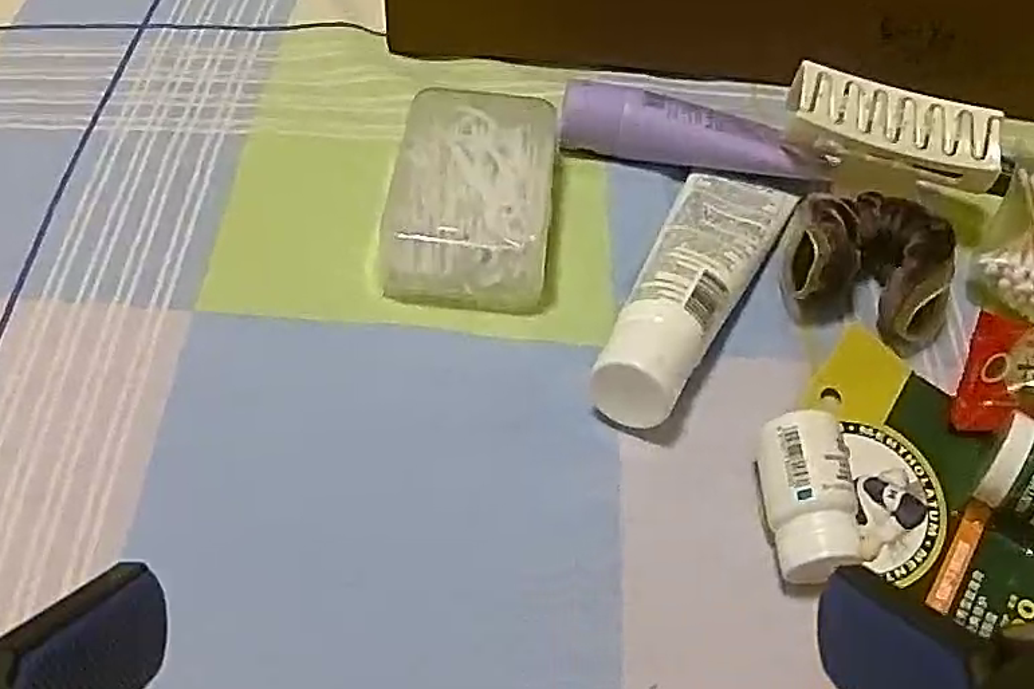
Q: If the small white bottle near (801,457) and the purple tube near (630,125) were accidentally swapped, on which side of the small white bottle near (801,457) would the purple tube near (630,125) then be, right or left?
A: Right
Q: Taking image rows numbered from the bottom, is the row of the small white bottle near (801,457) minus the row of the white tube near (719,233) positive or negative?
A: Negative
Q: Filling the blank in 'the small white bottle near (801,457) is to the ___ of the purple tube near (630,125)', which word makes it false, right or left?
A: Left
